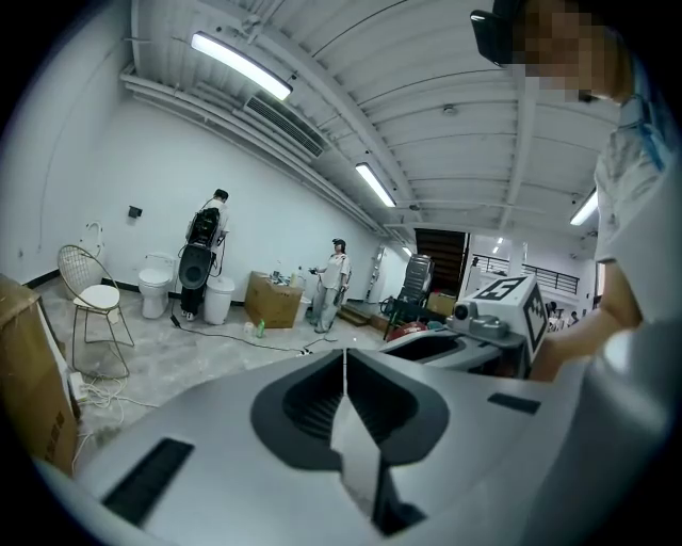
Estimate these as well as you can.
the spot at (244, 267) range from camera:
2439 millimeters.
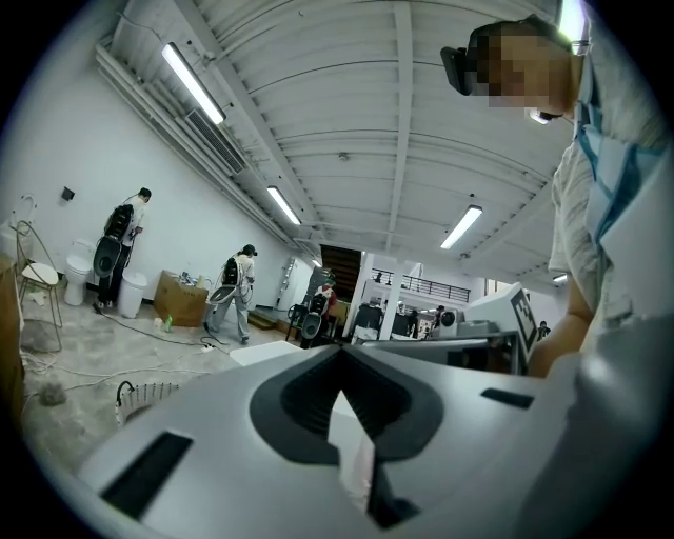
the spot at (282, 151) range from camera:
1951 millimeters.
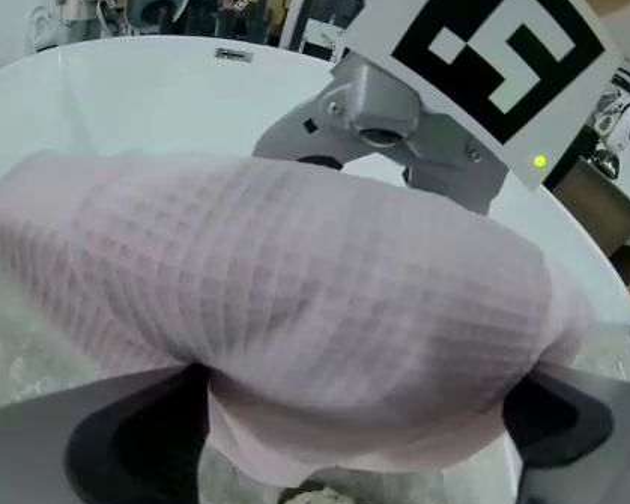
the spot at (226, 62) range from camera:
513 millimeters.
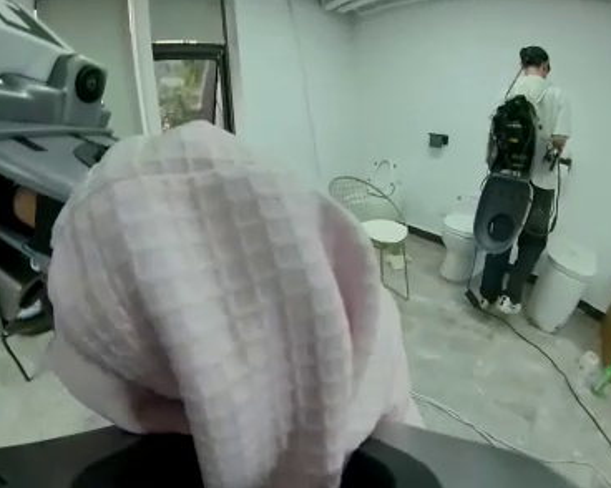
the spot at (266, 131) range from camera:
2415 millimeters.
